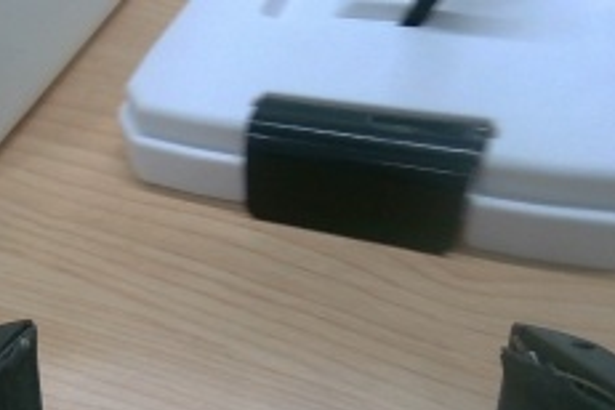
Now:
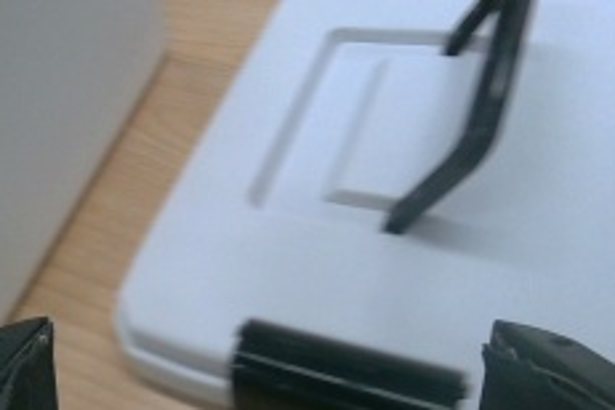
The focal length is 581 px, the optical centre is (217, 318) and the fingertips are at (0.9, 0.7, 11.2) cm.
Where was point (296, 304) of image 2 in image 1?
[314, 81]
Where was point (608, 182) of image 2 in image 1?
out of view
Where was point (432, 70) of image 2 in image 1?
out of view
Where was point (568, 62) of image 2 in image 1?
out of view
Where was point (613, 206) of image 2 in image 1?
out of view
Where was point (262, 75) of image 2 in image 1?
out of view
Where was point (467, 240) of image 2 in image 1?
[482, 28]
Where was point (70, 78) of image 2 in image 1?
out of view
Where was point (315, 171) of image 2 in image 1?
out of view
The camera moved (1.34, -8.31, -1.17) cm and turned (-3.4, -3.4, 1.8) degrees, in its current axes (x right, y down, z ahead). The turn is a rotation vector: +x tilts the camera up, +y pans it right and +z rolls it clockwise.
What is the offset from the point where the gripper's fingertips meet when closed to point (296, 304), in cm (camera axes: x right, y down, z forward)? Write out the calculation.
Same point in image 1: (314, 81)
Lens distortion: small
Corrected for the turn = (314, 81) rotated by (3.4, 3.4, -1.8) degrees = (345, 33)
Disparity in y = 33 − 304 = -271 px
Pixels from centre = 33 − 318 = -285 px
Depth = (focal length × move down − pixels from centre × move ahead) ÷ disparity = (581 × (-8.31) − (-285) × (-1.17)) ÷ (-271) = (-4828.11 − 333.45) ÷ (-271) = -5161.56 ÷ (-271) = 19.0 cm
Right of the camera = (x − centre x) × depth ÷ focal length = (296 − 217) × 19.0 ÷ 581 = 2.6 cm
Down from the camera = (y − centre y) × depth ÷ focal length = (304 − 318) × 19.0 ÷ 581 = -0.5 cm
From the fingertips = (right, down, depth) − fingertips = (2.6, -0.5, 19.0) − (0.9, 0.7, 11.2) = (1.7, -1.2, 7.8) cm
Between the fingers? no
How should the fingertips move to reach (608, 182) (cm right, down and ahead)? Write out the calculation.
Same point in image 1: out of view, so can't triangulate
Estimated depth ≈ 18.7 cm
Right of the camera = (x − centre x) × depth ÷ focal length = (608 − 217) × 18.7 ÷ 581 = 12.6 cm
Down from the camera = (y − centre y) × depth ÷ focal length = (182 − 318) × 18.7 ÷ 581 = -4.4 cm
From the fingertips = (right, down, depth) − fingertips = (12.6, -4.4, 18.7) − (0.9, 0.7, 11.2) = (11.7, -5.1, 7.5) cm
Between the fingers? no
